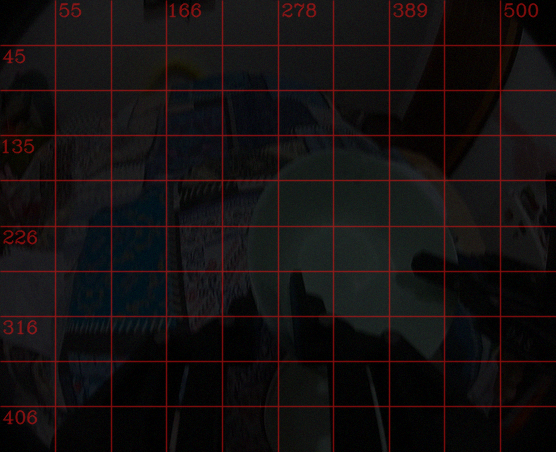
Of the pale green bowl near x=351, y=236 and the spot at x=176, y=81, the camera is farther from the spot at x=176, y=81.
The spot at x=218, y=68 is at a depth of 1.057 m.
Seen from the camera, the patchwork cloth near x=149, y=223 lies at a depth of 0.251 m.
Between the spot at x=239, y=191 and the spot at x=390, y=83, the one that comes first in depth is the spot at x=239, y=191.
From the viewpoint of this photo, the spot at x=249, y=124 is 0.488 m away.
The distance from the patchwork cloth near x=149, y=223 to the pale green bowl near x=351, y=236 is 0.248 m.
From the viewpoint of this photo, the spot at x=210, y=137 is 0.474 m away.
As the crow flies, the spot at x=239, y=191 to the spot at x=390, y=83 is 2.119 m.
